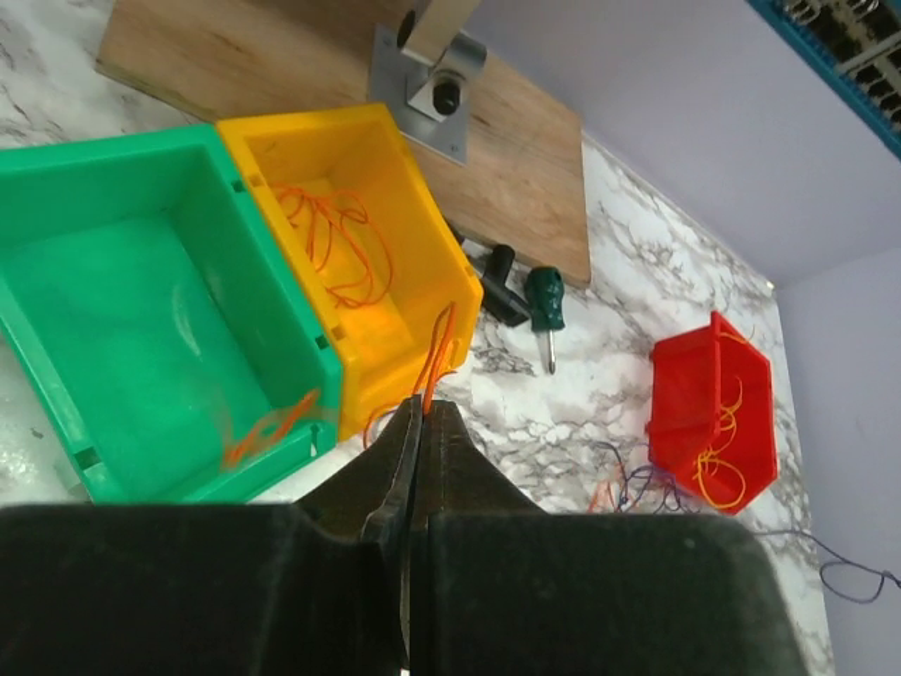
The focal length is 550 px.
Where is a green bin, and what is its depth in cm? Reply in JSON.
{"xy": [127, 296], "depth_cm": 30.0}
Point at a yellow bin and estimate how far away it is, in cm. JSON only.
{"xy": [369, 254], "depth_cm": 40.7}
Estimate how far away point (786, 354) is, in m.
0.89
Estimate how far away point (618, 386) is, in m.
0.57
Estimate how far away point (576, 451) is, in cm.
49.8
